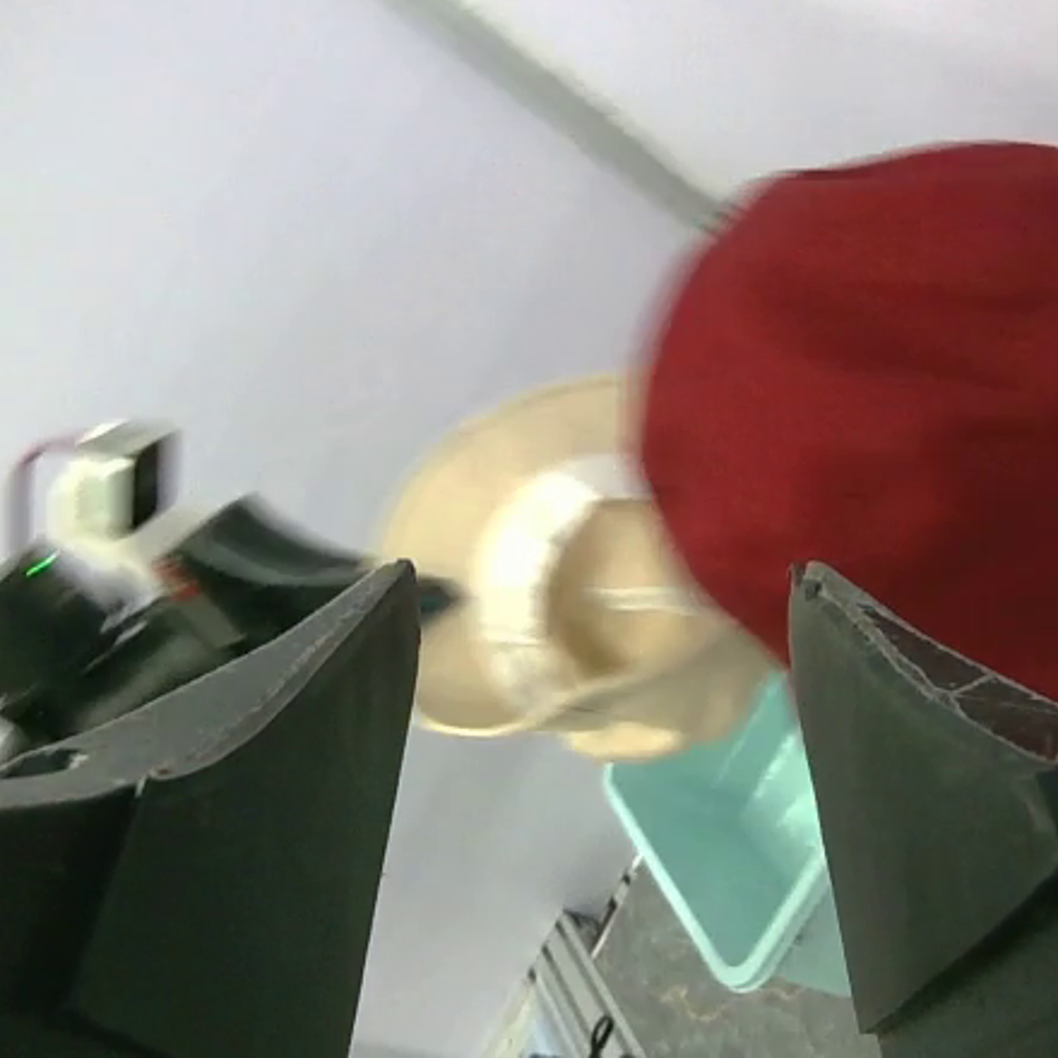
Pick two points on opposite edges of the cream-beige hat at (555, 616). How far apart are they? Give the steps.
Actual size ≈ 18.4 cm
Opposite edges: (457, 430), (631, 759)
Apparent size = √((631 − 457)² + (759 − 430)²) = 372 px
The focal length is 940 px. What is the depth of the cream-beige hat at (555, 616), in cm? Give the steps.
Distance = focal length × actual size ÷ apparent size = 940 × 18.4 ÷ 372 = 46.5 cm
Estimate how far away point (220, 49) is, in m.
0.802
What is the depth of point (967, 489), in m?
0.207
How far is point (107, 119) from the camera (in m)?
0.777
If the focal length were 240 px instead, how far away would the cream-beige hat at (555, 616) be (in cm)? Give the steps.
Distance = focal length × actual size ÷ apparent size = 240 × 18.4 ÷ 372 = 11.9 cm
